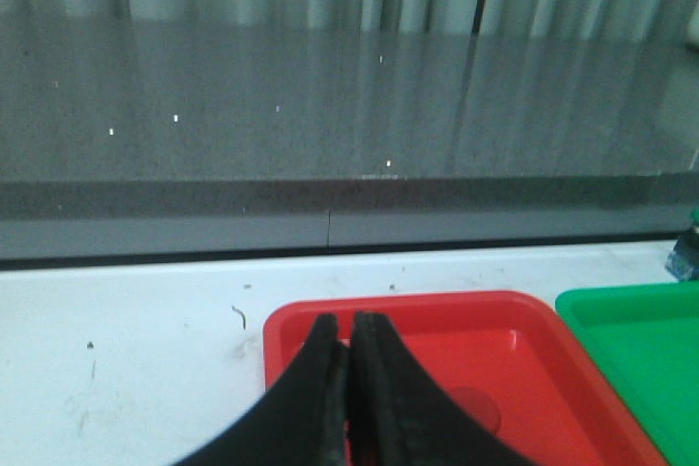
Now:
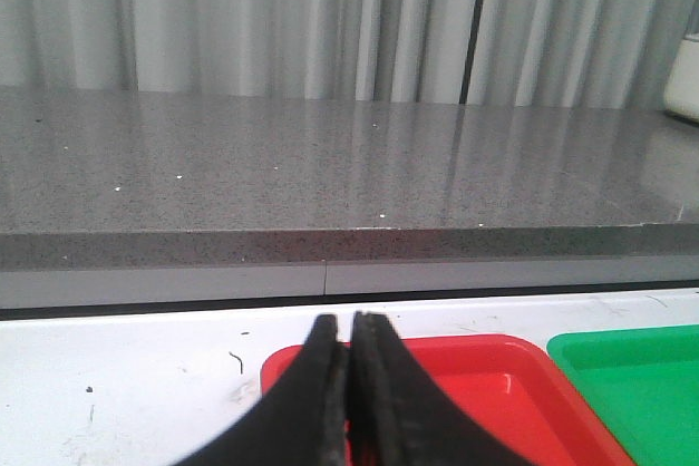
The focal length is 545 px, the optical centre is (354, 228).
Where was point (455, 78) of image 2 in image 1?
[468, 6]
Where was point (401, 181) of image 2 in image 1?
[409, 124]
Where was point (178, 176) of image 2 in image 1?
[175, 118]
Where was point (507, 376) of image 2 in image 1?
[513, 332]
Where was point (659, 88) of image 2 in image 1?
[683, 20]
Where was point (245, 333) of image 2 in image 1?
[248, 286]
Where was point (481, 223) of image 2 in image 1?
[491, 171]
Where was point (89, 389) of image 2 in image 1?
[90, 345]
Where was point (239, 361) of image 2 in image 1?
[241, 316]
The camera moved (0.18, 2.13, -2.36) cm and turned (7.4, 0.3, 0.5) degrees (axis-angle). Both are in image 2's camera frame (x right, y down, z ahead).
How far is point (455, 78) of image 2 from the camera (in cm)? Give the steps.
Same point in image 1: (468, 6)
Lens distortion: small
With the camera's turn undone = (468, 6) rotated by (-7.4, -0.3, -0.5) degrees = (459, 84)
Parallax in y = 84 - 78 = 6 px, too small to triangulate
Estimated depth: about 124.0 cm
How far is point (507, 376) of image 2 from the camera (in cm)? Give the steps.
Same point in image 1: (513, 332)
Lens distortion: small
With the camera's turn undone = (513, 332) rotated by (-7.4, -0.3, -0.5) degrees = (516, 406)
Parallax in y = 406 - 376 = 30 px
Pixels from centre = 406 - 228 = 178 px
Depth = (focal length * move down - pixels from centre * move ahead) / parallax = (545 * 2.13 - 178 * (-2.36)) / 30 = (1160.85 - (-420.08)) / 30 = 1580.93 / 30 = 52.7 cm
